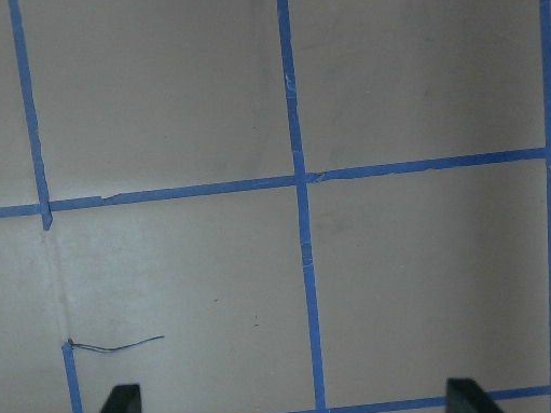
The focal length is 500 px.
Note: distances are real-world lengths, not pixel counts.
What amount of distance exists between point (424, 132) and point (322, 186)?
0.107 metres

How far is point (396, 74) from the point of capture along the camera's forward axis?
47.2 centimetres

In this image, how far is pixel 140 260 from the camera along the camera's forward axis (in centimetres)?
48.3

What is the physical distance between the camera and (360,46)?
1.532 ft

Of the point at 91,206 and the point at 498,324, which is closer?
the point at 91,206

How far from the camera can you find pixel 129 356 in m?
0.495

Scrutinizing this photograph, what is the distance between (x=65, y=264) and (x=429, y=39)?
0.405 metres

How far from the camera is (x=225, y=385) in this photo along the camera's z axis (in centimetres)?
50.4

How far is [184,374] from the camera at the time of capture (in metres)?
0.501

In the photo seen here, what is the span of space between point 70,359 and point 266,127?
0.990ft

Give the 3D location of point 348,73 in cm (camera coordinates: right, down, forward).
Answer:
(6.8, -12.3, 47.0)

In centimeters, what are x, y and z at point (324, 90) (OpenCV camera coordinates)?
(4.5, -10.8, 47.0)

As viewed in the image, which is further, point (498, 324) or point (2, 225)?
point (498, 324)

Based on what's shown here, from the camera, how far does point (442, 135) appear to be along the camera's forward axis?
18.93 inches

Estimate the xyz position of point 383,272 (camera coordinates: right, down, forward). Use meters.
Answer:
(0.105, 0.065, 0.496)

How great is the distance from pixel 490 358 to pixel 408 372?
0.083 meters

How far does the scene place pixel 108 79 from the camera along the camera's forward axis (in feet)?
1.509

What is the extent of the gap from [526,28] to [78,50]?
41.3 cm

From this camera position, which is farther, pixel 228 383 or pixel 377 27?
pixel 228 383

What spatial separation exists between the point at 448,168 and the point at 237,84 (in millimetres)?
214

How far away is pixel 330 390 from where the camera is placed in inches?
20.07
